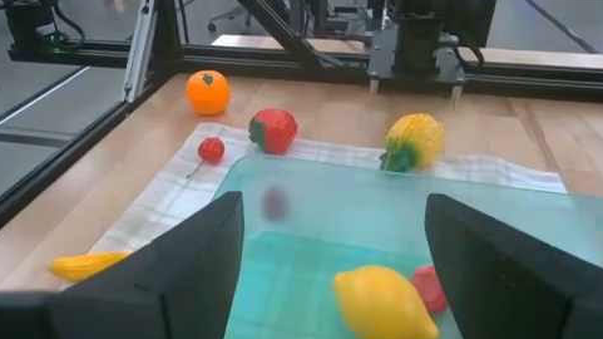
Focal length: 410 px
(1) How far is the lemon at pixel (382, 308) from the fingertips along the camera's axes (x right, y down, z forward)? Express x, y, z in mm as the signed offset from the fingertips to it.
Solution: (39, 67, 115)
